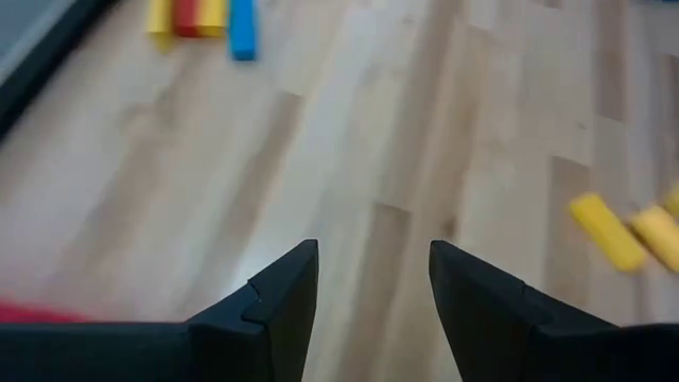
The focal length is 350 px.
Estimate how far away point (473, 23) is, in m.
0.406
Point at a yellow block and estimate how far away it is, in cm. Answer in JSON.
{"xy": [605, 228], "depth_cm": 32.3}
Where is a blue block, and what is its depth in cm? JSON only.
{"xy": [246, 54], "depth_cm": 34.0}
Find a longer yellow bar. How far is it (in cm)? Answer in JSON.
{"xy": [213, 28], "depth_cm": 34.3}
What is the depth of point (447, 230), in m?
0.314
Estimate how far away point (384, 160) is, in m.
0.330
